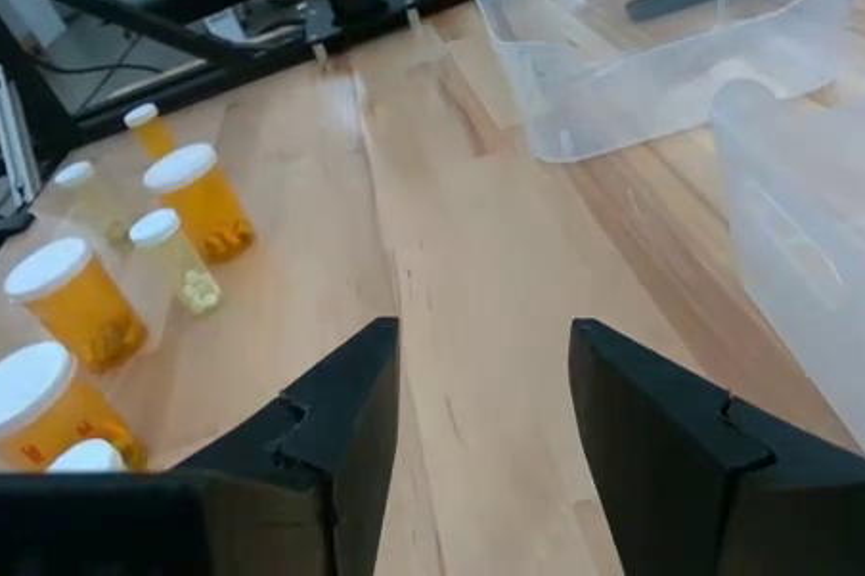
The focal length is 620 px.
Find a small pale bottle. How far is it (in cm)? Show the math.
Position in the image: (155, 234)
Endpoints: (146, 217), (216, 305)
Size in pixels = sqrt((216 - 146)^2 + (305 - 217)^2) = 112 px
True size ≈ 6.5 cm
Depth = focal length * true size / size in pixels = 620 * 6.5 / 112 = 36.0 cm
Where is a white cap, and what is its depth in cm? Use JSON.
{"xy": [20, 387], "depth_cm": 24.3}
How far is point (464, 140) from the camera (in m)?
0.43
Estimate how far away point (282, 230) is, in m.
0.41
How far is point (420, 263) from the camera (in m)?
0.34
